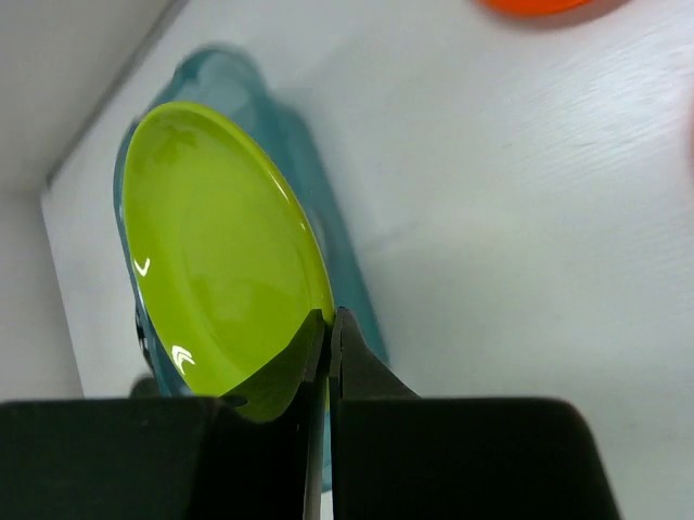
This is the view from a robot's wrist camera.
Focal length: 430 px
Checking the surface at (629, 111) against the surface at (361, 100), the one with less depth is the surface at (629, 111).
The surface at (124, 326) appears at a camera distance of 64cm.
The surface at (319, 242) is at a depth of 39cm.
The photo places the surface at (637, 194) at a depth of 24cm.
